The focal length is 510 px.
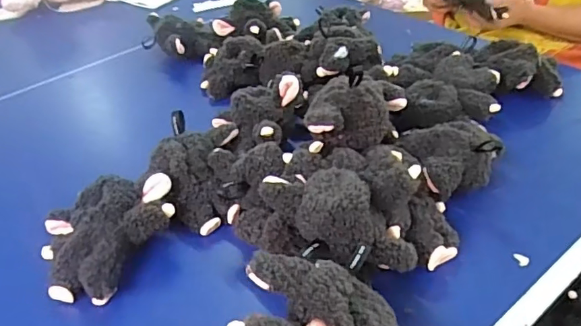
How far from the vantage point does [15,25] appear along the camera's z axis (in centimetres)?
105.0

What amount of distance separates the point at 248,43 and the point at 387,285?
431mm

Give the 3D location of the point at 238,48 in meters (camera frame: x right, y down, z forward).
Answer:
(-0.075, -0.165, 0.737)

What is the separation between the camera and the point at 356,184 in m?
0.409

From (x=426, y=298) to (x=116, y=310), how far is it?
0.907 ft

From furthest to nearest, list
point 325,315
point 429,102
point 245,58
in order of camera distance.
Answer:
point 245,58 > point 429,102 > point 325,315

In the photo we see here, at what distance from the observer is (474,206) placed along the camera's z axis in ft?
1.672

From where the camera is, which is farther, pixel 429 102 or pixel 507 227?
pixel 429 102

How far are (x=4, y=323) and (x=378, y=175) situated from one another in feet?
1.217

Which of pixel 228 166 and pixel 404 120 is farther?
pixel 404 120

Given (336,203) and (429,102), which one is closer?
(336,203)

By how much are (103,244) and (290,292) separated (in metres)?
0.217

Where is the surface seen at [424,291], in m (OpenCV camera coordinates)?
(0.116, 0.111, 0.440)

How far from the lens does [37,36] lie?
104.8 cm

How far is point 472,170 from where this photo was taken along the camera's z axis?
0.496 meters

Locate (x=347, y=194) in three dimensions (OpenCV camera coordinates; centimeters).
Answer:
(4.5, 2.5, 39.9)

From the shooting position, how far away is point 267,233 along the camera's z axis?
0.443 metres

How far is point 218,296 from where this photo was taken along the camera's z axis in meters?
0.463

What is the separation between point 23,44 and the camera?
1.025 metres

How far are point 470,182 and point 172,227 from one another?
0.302 meters

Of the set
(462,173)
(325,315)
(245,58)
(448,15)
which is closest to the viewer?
(325,315)

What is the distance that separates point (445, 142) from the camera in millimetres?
503

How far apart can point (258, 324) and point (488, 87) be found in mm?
439
